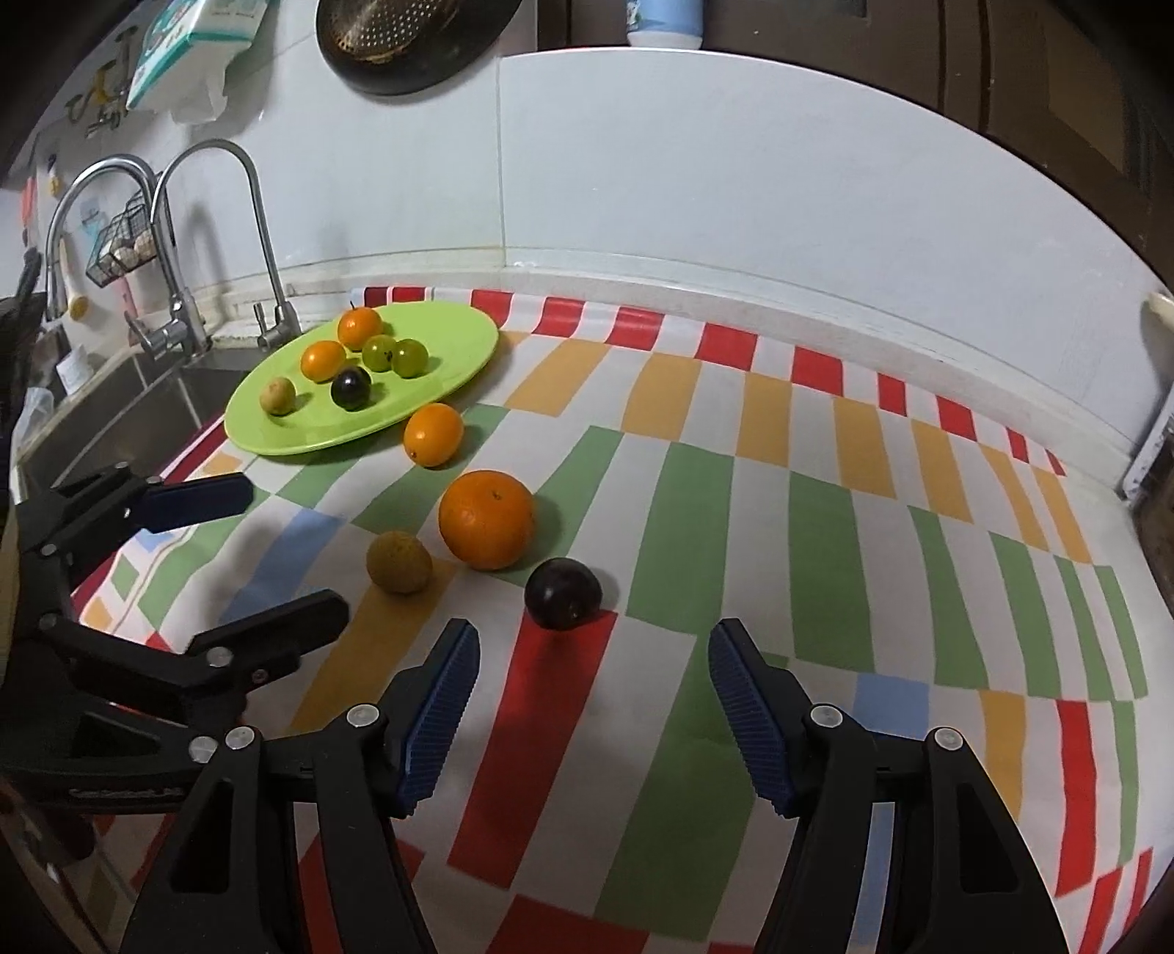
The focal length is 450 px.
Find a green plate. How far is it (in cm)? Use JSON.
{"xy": [456, 344], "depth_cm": 31.4}
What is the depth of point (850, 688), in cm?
14.5
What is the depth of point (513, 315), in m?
0.36
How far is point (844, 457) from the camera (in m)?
0.24
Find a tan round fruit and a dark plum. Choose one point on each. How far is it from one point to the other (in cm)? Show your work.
Tan round fruit: pixel (398, 563), depth: about 16.3 cm
Dark plum: pixel (563, 593), depth: about 15.5 cm
Offset across the image: about 6.6 cm
Depth offset = 16.3 - 15.5 = 0.8 cm
Total distance = sqrt(offset across the image^2 + depth offset^2) = sqrt(6.6^2 + 0.8^2) = 6.6 cm
